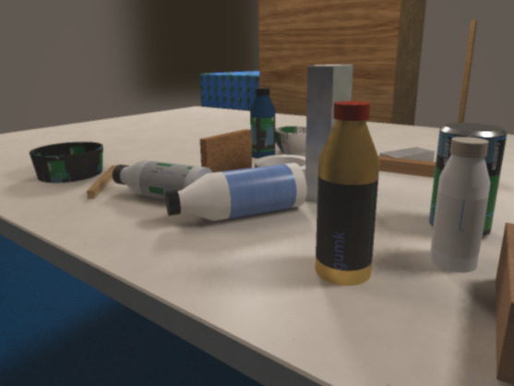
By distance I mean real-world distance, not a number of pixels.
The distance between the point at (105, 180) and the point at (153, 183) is 5.3 inches.
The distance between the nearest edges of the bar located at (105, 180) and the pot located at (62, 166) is 0.7 inches.
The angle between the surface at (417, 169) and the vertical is 1 degree.
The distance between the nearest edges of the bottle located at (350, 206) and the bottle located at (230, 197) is 4.5 inches.
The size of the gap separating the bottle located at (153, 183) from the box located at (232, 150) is 1.1 inches.
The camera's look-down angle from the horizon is 20 degrees.
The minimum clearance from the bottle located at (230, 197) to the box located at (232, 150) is 3.3 inches.
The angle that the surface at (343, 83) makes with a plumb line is 0 degrees.
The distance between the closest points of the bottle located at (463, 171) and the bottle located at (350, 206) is 2.6 inches.
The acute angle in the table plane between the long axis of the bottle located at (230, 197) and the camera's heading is 68 degrees.
